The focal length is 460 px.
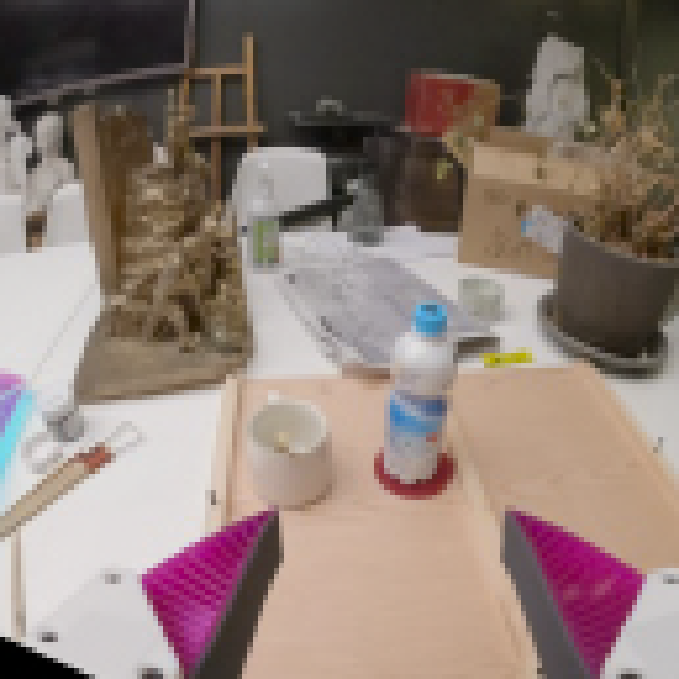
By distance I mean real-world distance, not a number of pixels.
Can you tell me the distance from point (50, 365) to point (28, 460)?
22.9 cm

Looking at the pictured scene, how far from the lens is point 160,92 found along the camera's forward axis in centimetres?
209.7

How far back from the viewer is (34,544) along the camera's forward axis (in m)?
0.387

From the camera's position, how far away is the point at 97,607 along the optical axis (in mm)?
81

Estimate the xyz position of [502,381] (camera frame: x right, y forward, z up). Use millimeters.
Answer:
(242, 656, -63)

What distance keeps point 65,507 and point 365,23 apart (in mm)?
2533

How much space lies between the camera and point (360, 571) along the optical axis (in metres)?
0.401

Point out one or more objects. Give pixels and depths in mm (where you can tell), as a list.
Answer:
- clear water bottle [418,397]
- dark bowl planter [618,286]: 623 mm
- small white cup [292,439]: 521 mm
- tan mat [386,550]: 421 mm

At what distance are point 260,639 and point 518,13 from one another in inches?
119.63

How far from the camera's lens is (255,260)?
93.7 centimetres

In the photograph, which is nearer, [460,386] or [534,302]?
[460,386]

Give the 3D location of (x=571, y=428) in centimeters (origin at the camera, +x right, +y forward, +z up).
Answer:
(31.5, 56.7, -12.4)

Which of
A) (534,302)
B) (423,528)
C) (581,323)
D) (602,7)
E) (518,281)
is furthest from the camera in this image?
(602,7)

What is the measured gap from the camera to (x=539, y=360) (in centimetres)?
71.0

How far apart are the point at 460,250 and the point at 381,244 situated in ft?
0.642

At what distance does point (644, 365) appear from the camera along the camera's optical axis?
0.639m

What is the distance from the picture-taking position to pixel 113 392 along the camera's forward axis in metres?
0.585

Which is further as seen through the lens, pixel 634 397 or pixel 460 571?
pixel 634 397
